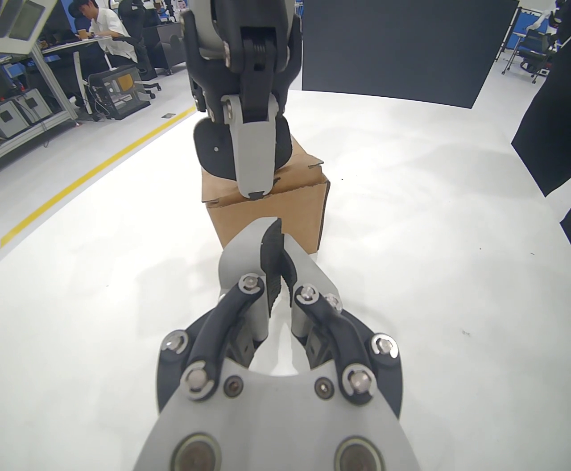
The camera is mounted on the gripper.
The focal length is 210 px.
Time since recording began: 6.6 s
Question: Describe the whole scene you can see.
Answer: A gripper points across a white surface towards a brown cardboard box, with another robot gripper reaching down over the box from above. Dark panels stand at the back and on the right. In the upper left, a person sits at a desk in what looks like a lab or workshop.

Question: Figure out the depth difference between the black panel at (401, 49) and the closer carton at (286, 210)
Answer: Looks like 59.9 cm.

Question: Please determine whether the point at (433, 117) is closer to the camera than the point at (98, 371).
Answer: No.

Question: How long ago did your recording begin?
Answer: 6.6 seconds ago.

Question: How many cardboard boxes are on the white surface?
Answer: Just one.

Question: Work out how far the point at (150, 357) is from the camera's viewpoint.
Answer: Its depth is about 15.4 cm.

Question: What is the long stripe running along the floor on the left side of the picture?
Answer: It is a yellow line marked on the floor.

